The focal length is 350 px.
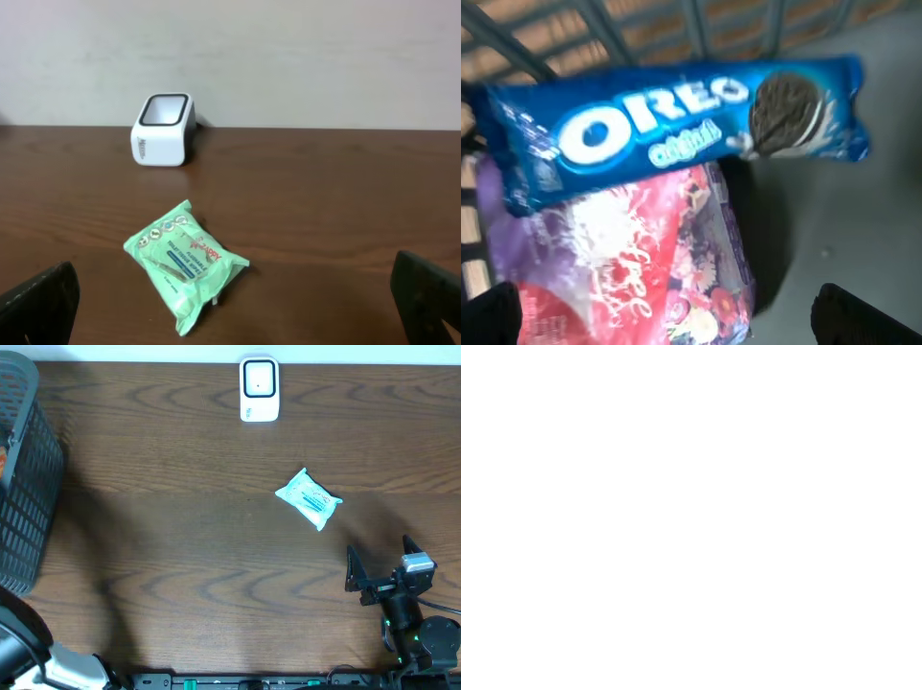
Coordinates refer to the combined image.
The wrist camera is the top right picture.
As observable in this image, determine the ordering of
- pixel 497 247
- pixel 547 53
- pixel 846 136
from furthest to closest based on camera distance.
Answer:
pixel 846 136, pixel 497 247, pixel 547 53

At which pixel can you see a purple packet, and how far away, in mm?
(630, 266), 158 mm

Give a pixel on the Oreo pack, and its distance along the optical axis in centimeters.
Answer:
(673, 122), 14.8 centimeters

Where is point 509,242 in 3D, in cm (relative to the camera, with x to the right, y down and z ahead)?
(-9.0, 3.5, 16.5)

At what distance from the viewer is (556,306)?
6.16 inches

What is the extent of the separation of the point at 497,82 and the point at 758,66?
12.1 cm

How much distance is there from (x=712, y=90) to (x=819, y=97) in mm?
57

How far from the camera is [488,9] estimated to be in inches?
4.28

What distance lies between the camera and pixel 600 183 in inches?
5.89

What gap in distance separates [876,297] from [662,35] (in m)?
0.17

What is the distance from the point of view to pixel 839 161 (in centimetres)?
20.2

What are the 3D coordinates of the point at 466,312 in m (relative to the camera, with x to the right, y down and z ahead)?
(-0.049, 0.030, 0.070)

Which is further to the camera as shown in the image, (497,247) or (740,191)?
(740,191)

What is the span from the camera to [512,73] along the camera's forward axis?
144mm

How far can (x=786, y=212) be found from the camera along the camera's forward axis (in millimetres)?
203

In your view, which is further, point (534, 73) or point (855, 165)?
point (855, 165)

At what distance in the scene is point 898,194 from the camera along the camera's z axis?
0.20 metres

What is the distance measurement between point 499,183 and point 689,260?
98 mm

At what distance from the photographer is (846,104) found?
0.19 meters
